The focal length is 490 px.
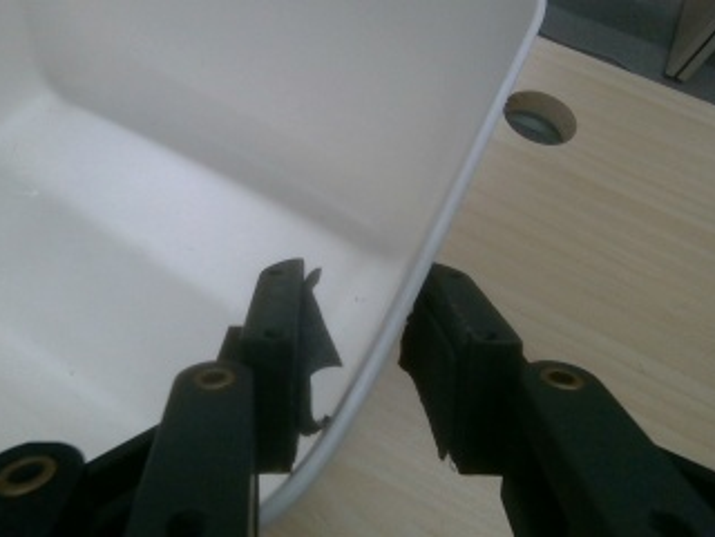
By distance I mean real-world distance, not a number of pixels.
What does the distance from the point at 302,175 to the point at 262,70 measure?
0.183 feet

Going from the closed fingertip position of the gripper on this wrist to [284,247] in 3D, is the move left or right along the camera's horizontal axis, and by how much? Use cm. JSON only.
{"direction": "left", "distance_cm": 3.7}

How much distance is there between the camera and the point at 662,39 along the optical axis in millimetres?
1459

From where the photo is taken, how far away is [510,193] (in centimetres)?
29.6

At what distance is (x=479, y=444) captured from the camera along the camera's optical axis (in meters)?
0.078

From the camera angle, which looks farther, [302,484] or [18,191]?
[18,191]

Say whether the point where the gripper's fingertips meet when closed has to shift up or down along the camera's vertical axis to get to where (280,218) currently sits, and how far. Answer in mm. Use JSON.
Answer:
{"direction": "up", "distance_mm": 34}

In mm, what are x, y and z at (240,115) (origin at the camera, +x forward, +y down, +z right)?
(252, -81, -62)

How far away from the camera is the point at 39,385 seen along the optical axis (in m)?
0.204

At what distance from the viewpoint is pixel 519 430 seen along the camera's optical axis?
7.1cm

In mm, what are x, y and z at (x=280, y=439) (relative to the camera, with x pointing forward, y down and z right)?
(74, 26, -12)

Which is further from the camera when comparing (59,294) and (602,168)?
(602,168)

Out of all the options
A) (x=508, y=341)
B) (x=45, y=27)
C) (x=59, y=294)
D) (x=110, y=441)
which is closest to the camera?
(x=508, y=341)

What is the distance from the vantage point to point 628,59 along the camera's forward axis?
4.566 feet

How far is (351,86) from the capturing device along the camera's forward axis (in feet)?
0.727

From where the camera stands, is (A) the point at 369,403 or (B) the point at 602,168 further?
(B) the point at 602,168

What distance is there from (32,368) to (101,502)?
18.9 cm

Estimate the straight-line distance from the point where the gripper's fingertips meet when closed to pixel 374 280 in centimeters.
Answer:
13.5

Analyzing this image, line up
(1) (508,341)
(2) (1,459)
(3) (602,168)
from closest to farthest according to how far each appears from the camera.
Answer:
(2) (1,459) → (1) (508,341) → (3) (602,168)

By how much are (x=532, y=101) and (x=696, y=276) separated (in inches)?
5.91

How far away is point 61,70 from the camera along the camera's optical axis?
0.271 meters

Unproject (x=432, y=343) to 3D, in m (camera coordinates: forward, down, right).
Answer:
(0.085, 0.013, 0.013)

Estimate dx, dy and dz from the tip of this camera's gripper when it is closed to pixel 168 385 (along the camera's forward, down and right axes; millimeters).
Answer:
(98, 46, -84)

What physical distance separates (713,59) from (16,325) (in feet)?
5.923

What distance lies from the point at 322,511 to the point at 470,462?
0.462 ft

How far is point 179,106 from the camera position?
0.263 metres

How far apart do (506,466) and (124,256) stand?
0.715 ft
